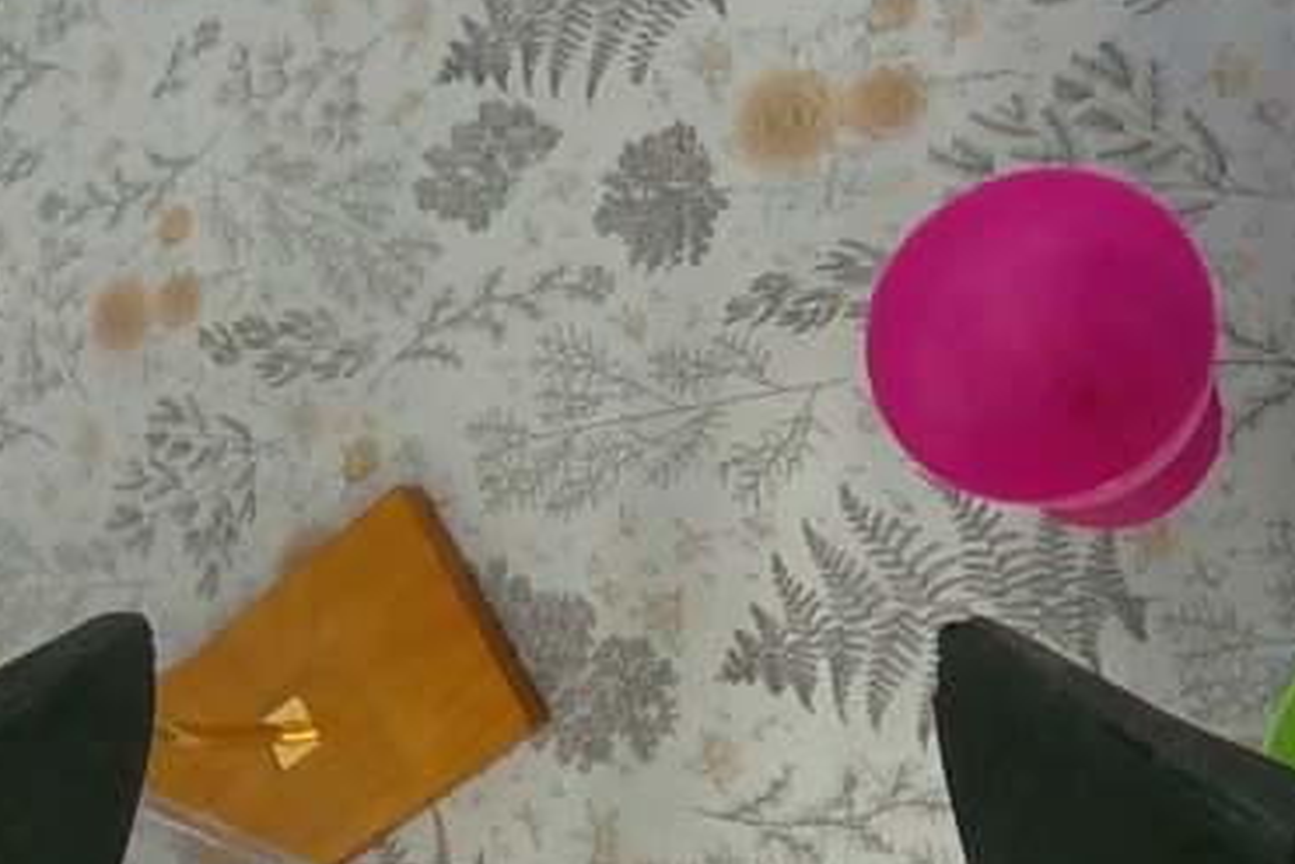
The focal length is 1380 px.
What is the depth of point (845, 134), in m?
0.537
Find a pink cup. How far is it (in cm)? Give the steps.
Pixel: (1044, 320)
Edge pixels: (866, 348), (1216, 348)
Apparent size = 1216 - 866 = 350 px
Actual size: about 8.3 cm
Distance = focal length * actual size / apparent size = 1380 * 8.3 / 350 = 32.7 cm
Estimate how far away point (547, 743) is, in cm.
57.1
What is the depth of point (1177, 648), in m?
0.463
